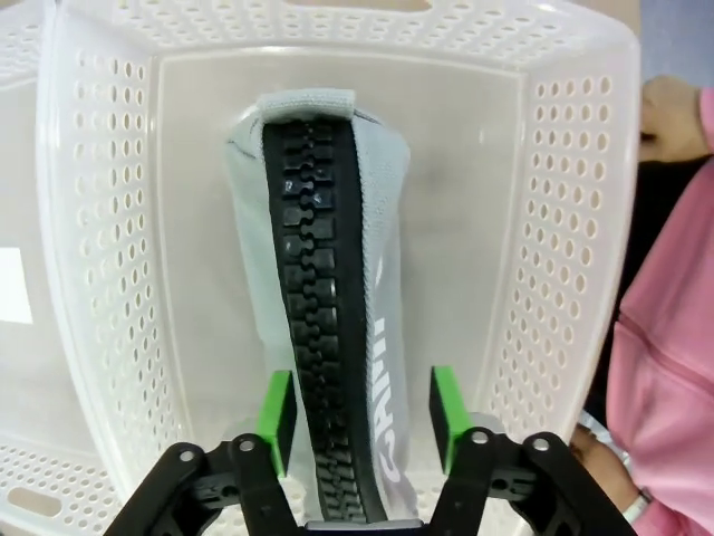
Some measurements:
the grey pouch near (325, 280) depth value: 10.7 centimeters.
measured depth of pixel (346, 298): 10.9 centimeters.
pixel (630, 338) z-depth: 32.2 centimeters.
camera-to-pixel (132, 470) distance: 15.9 centimeters.
